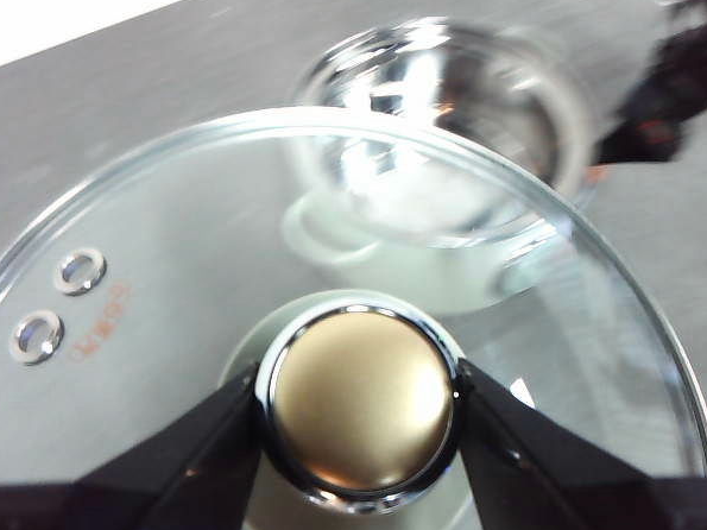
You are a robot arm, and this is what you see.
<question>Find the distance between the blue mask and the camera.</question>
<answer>I can't spot any blue mask.</answer>
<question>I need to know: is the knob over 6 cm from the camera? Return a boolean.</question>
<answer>True</answer>
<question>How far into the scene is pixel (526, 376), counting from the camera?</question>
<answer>Its depth is about 45.1 cm.</answer>
